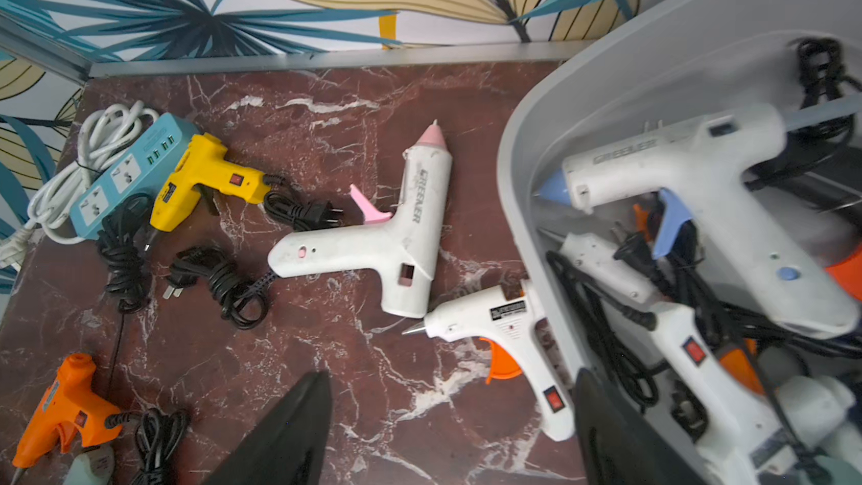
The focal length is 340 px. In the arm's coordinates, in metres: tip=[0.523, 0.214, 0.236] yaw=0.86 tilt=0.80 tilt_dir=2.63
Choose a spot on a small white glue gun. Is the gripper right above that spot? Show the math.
Small white glue gun: at (497, 320)
Where the gripper would land: (498, 340)
Offset right in the image ≈ 0.000 m
Offset up in the image ≈ 0.014 m
Image right, in the arm's axes = (cos(yaw), sin(yaw)) = (cos(0.86), sin(0.86)) = (0.652, 0.758)
Image up, in the arm's axes = (-sin(yaw), cos(yaw)) = (-0.758, 0.652)
Move = offset right * image right + offset up * image up = 0.000 * (0.652, 0.758) + 0.014 * (-0.758, 0.652) = (-0.011, 0.009) m
Target = tip + move = (0.523, 0.214) + (-0.011, 0.009) = (0.512, 0.223) m
Length of the move = sqrt((-0.011)^2 + 0.009^2) = 0.014 m
Lined up (within 0.02 m)? 0.014 < 0.02, so yes
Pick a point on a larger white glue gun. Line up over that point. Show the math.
Larger white glue gun: at (387, 236)
Where the gripper would land: (498, 340)
Offset right in the image ≈ -0.090 m
Offset up in the image ≈ 0.077 m
Image right, in the arm's axes = (cos(yaw), sin(yaw)) = (cos(0.86), sin(0.86)) = (0.652, 0.758)
Image up, in the arm's axes = (-sin(yaw), cos(yaw)) = (-0.758, 0.652)
Move = offset right * image right + offset up * image up = -0.090 * (0.652, 0.758) + 0.077 * (-0.758, 0.652) = (-0.117, -0.018) m
Target = tip + move = (0.523, 0.214) + (-0.117, -0.018) = (0.406, 0.196) m
Length of the move = sqrt((-0.117)^2 + (-0.018)^2) = 0.118 m
Lined up to begin with (within 0.02 m)? 0.118 >= 0.02, so no
